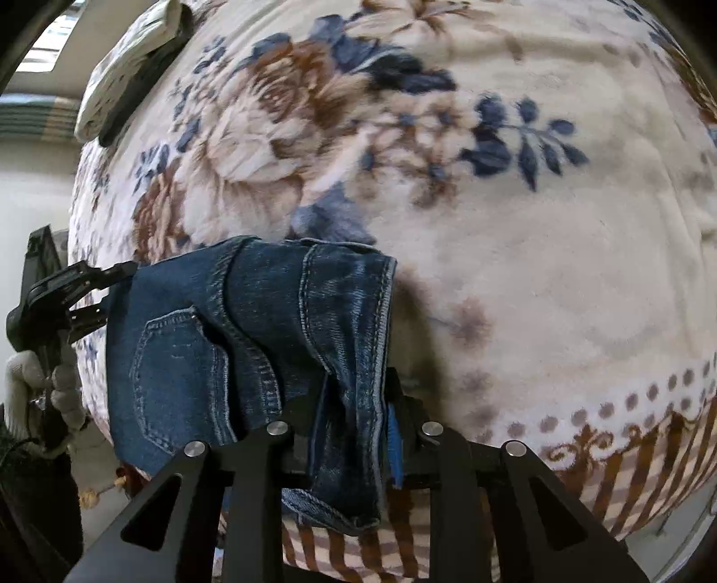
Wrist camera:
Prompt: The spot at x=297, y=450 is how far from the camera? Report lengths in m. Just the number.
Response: 0.067

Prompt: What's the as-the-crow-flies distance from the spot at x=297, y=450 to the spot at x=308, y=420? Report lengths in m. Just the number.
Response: 0.012

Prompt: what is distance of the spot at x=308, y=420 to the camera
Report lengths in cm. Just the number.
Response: 7.7

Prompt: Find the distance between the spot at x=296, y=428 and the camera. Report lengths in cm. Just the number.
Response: 7.5

